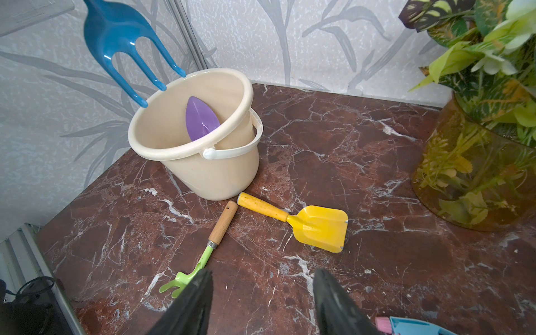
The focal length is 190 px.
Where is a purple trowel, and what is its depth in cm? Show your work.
Pixel: (201, 120)
Endpoints: (186, 122), (211, 109)
Size in pixels = √((211 − 186)² + (122 − 109)²) = 28 px
Real size ≈ 6.1 cm
Distance = focal length × real size ÷ size in pixels = 190 × 6.1 ÷ 28 = 41.4 cm
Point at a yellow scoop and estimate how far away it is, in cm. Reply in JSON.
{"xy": [319, 225], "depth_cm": 31.9}
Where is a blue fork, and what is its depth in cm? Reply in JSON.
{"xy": [114, 26], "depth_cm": 21.5}
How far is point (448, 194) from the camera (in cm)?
28.7
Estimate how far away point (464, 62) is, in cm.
19.4
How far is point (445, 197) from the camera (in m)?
0.29
